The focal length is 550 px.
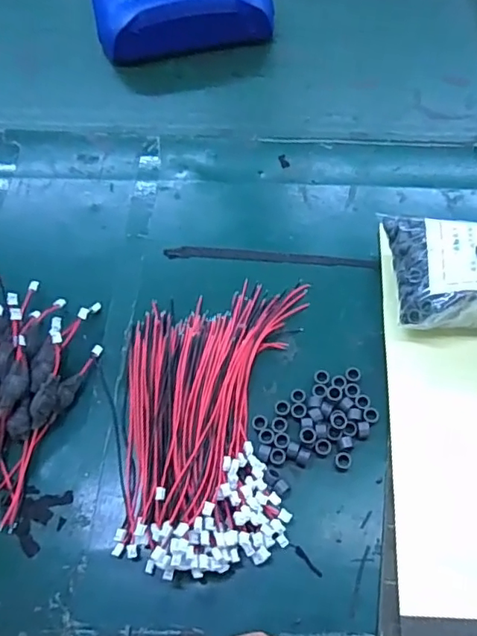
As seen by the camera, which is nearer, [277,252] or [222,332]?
[222,332]

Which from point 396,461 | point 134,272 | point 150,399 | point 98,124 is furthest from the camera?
point 98,124

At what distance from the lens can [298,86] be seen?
0.51 meters

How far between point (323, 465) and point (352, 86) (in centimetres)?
36.1

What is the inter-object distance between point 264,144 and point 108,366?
23.4 centimetres

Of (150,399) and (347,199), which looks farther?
(347,199)

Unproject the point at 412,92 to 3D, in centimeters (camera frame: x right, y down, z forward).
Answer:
(16.5, -21.3, 50.5)

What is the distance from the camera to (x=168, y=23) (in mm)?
499

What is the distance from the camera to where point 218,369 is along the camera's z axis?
364 mm

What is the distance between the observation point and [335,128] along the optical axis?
0.48 meters

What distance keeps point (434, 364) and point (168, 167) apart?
0.883ft

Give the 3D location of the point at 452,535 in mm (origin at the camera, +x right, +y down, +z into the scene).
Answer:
(125, 128, 311)

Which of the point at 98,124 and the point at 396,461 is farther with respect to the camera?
the point at 98,124

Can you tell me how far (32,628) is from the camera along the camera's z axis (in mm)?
306

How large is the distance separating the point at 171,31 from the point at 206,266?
23.9 centimetres

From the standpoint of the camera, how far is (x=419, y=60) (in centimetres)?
52.4

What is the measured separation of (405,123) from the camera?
0.49 meters

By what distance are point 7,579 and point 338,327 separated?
25.3 cm

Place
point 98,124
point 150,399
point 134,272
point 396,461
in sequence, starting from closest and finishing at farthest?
point 396,461 < point 150,399 < point 134,272 < point 98,124

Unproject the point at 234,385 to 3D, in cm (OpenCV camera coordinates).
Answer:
(-0.2, 4.4, 36.1)

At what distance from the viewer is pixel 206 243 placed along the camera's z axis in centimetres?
42.8

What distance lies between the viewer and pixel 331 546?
316 mm

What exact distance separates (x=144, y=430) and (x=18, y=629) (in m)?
0.12
